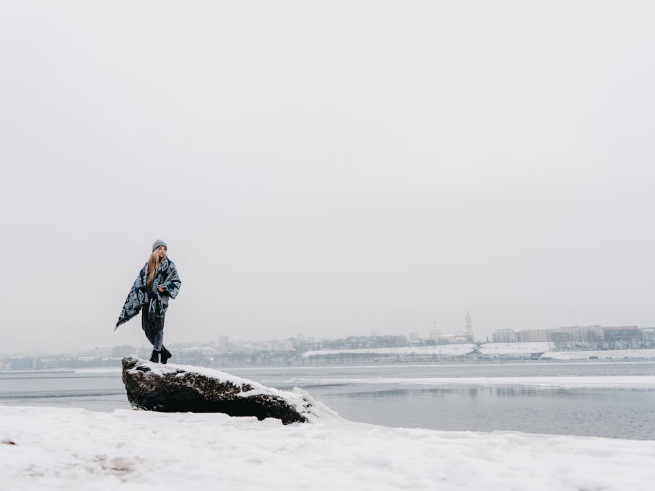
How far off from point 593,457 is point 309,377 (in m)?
69.1

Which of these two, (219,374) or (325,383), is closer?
(219,374)

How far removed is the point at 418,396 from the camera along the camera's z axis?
3427 centimetres

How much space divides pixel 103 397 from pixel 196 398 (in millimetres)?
34084

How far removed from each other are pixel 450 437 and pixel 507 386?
1555 inches

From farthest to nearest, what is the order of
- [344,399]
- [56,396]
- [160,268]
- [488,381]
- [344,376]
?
[344,376]
[488,381]
[56,396]
[344,399]
[160,268]

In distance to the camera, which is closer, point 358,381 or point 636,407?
point 636,407

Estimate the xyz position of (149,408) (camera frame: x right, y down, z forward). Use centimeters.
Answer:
(-319, 291, 897)

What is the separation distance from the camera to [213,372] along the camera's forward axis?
29.4 ft

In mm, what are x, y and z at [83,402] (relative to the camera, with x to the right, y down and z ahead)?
(-15570, 10055, 32071)

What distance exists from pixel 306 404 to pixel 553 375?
5999cm

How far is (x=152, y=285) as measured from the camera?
982cm

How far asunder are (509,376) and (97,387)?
151ft

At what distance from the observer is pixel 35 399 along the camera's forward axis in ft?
132

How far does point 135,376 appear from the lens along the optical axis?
9222 millimetres

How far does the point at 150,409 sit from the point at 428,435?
204 inches

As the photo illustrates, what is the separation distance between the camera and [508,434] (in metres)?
6.15

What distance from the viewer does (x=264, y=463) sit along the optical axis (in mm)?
4892

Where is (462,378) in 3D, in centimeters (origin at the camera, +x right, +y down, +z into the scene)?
(1558, 1530, 5808)

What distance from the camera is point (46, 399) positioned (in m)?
38.0

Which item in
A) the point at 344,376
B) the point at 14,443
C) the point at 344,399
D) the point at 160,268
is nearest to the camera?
the point at 14,443

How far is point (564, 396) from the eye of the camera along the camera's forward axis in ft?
106

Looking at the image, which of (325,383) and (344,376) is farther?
(344,376)
